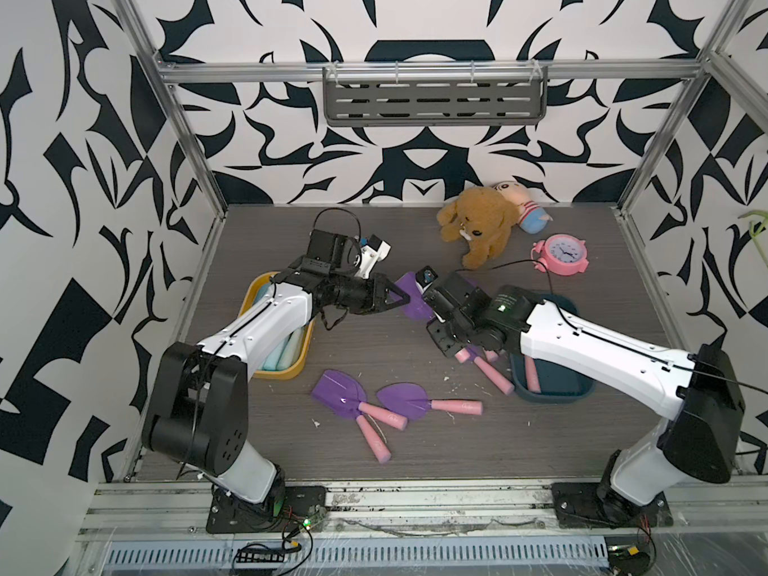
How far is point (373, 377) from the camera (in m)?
0.908
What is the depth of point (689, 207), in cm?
101.4
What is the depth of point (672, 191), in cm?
107.9
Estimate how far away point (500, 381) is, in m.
0.878
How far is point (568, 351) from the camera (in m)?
0.501
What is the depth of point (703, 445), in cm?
42.7
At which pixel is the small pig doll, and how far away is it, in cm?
(534, 218), 111.9 cm
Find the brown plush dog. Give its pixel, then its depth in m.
(482, 218), 0.970 m
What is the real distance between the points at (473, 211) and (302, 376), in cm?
51.7
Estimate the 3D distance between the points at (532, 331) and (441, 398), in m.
0.416
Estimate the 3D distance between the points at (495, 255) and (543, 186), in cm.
29.3
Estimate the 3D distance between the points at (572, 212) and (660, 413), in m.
0.880
